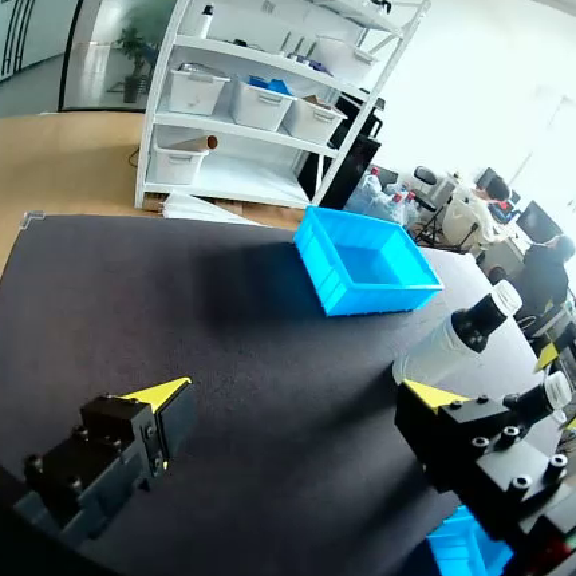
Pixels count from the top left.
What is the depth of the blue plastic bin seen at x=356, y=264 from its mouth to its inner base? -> 2.6 inches
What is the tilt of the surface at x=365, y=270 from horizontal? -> 0°
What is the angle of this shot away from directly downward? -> 47°
